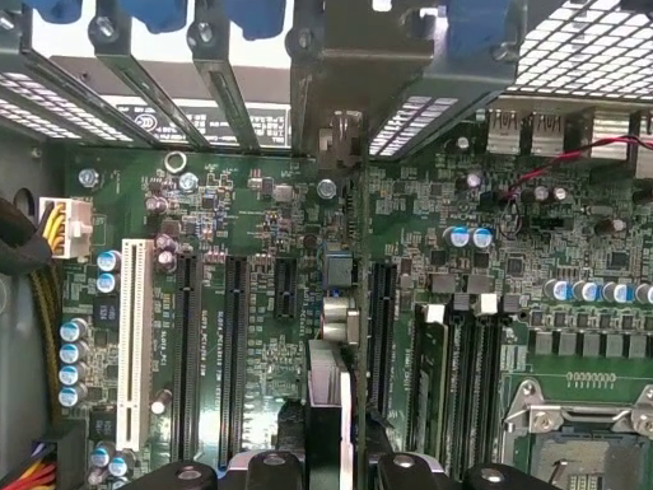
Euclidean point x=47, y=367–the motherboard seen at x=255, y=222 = 10.8 centimetres.
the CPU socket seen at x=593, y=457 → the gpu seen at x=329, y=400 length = 15.8 centimetres.
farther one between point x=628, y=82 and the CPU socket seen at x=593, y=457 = The CPU socket seen at x=593, y=457.
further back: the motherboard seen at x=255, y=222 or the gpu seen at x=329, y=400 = The motherboard.
